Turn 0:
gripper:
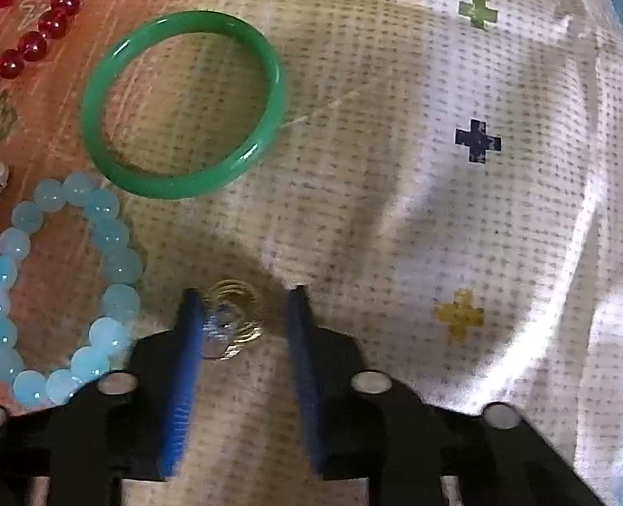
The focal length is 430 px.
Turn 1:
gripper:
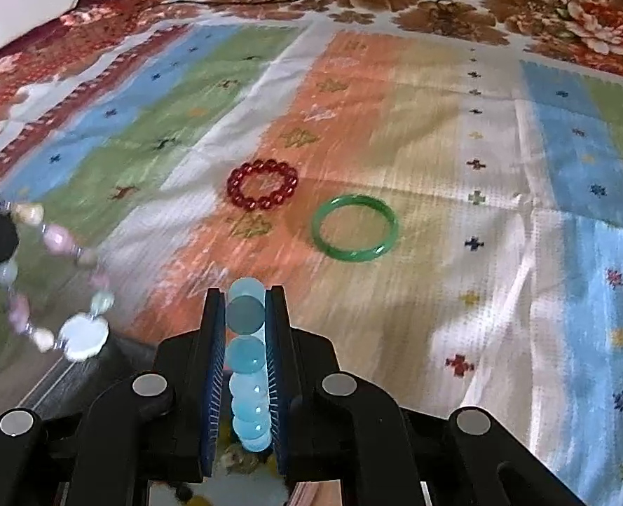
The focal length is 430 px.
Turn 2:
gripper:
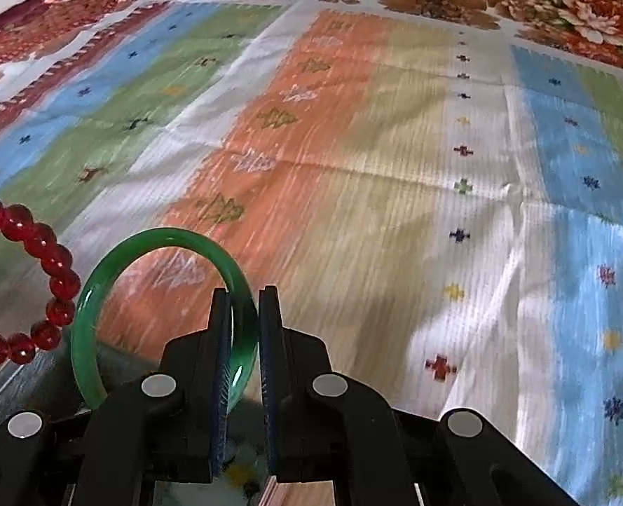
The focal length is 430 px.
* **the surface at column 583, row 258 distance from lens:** 30.6 centimetres.
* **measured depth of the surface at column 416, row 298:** 28.9 centimetres.
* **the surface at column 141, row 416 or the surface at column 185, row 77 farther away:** The surface at column 185, row 77.
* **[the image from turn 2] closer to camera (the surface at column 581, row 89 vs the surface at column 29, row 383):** The surface at column 29, row 383.
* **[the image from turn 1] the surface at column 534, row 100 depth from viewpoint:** 51.0 centimetres.
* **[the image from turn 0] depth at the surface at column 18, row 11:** 14.5 centimetres.
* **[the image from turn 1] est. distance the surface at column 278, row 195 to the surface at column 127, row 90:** 34.9 centimetres.
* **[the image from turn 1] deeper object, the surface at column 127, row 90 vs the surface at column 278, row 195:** The surface at column 127, row 90.
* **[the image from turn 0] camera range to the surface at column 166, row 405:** 7.5 centimetres.
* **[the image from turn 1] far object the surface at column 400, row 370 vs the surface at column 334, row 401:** The surface at column 400, row 370.
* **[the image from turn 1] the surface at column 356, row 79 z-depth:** 55.0 centimetres.
